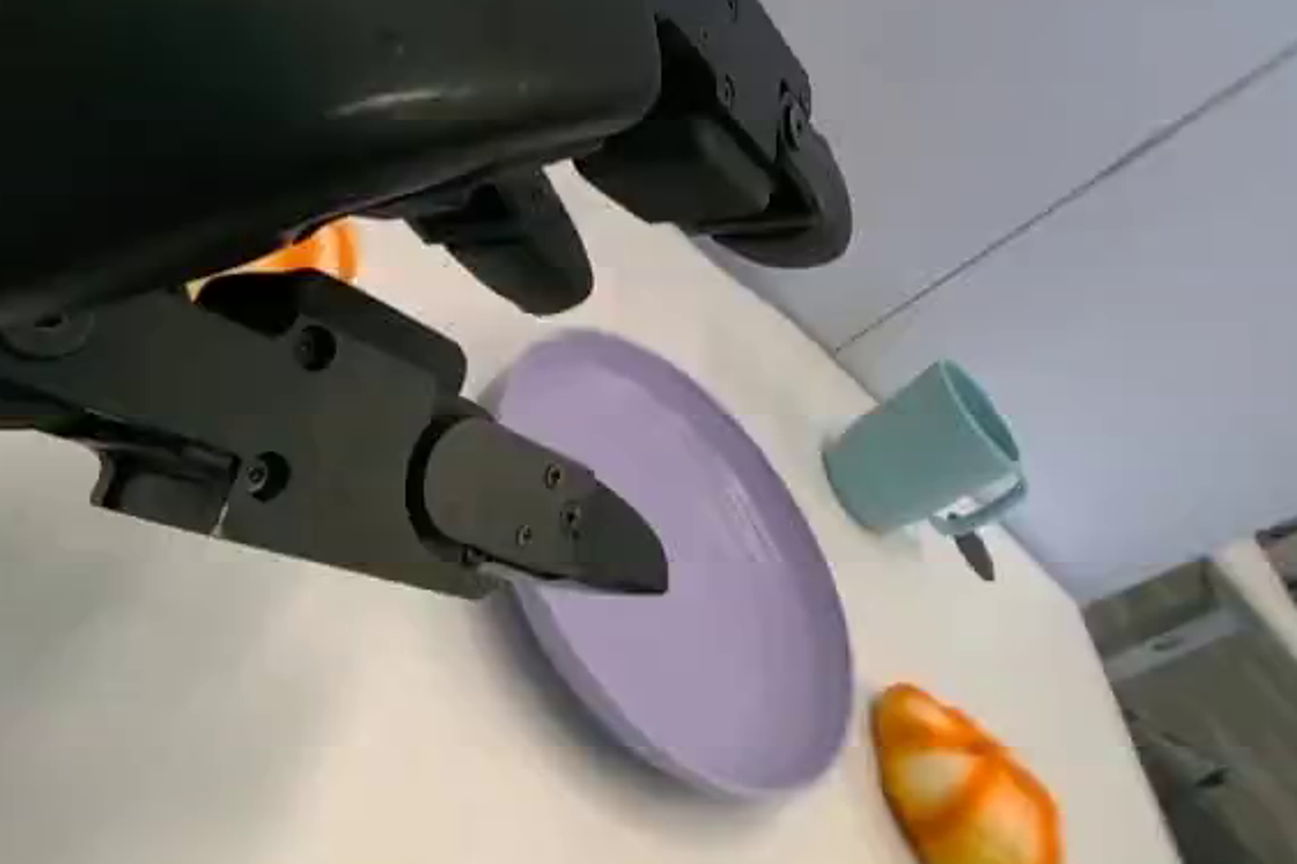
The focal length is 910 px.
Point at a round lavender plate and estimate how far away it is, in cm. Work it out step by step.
Position in the image: (719, 676)
Edge pixels: (535, 349), (793, 787)
Apparent size = √((793 - 535)² + (787 - 349)²) = 508 px
True size ≈ 19.2 cm
Distance from the camera = focal length × true size / apparent size = 910 × 19.2 / 508 = 34.4 cm
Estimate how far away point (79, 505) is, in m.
0.219
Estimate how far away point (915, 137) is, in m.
0.588
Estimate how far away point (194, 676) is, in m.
0.216
